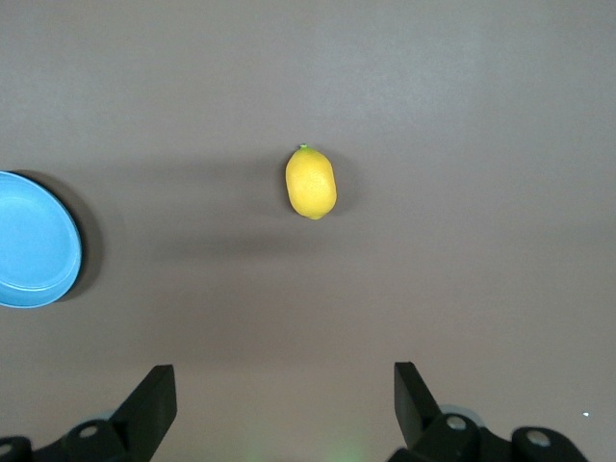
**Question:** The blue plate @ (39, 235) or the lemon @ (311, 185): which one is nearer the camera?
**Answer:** It's the lemon.

